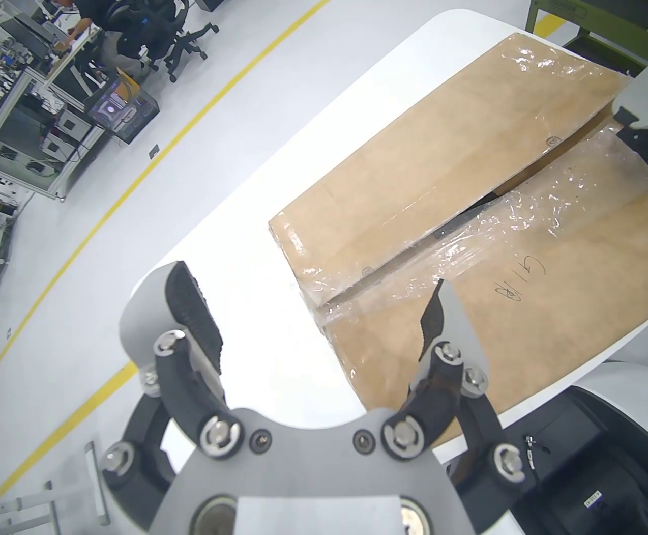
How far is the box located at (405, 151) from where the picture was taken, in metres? 0.224 meters
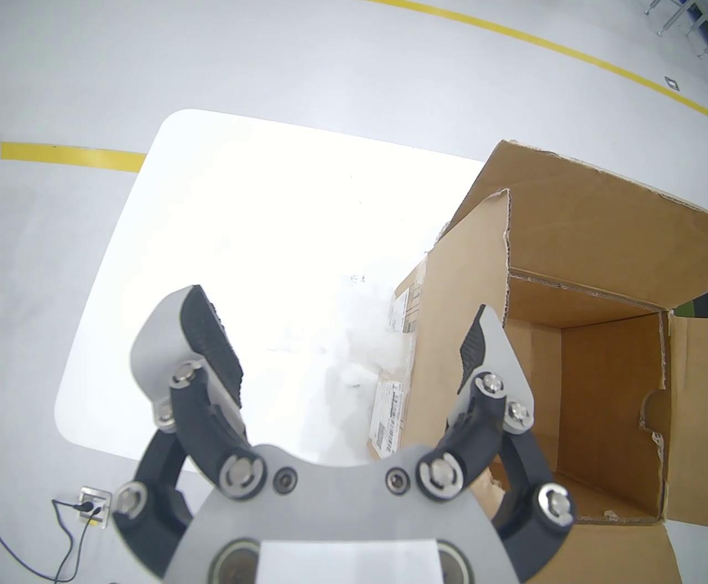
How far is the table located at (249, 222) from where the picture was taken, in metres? 0.440 meters
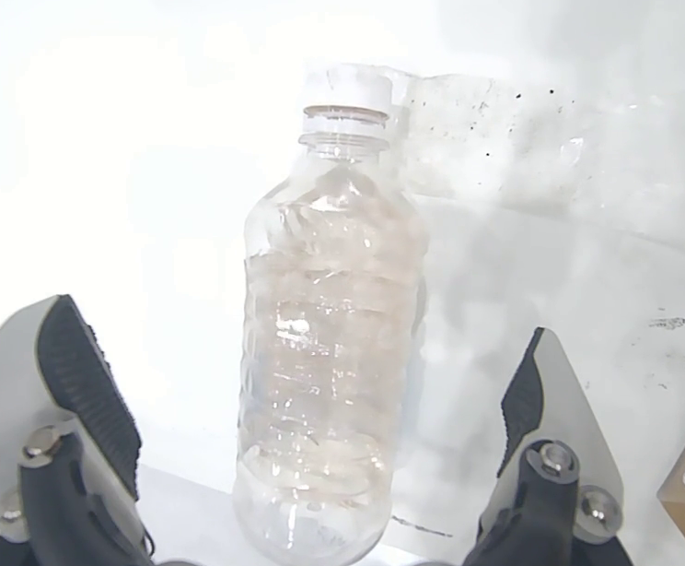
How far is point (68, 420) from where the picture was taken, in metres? 0.084 meters
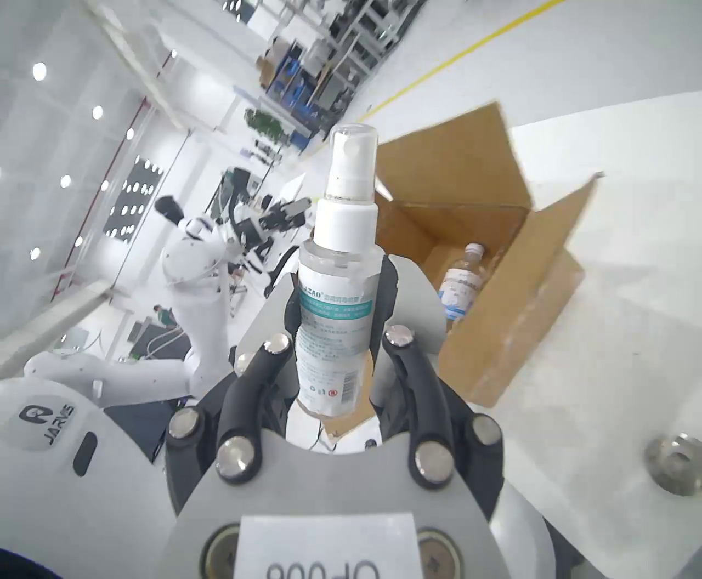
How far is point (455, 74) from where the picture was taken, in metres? 2.180 meters
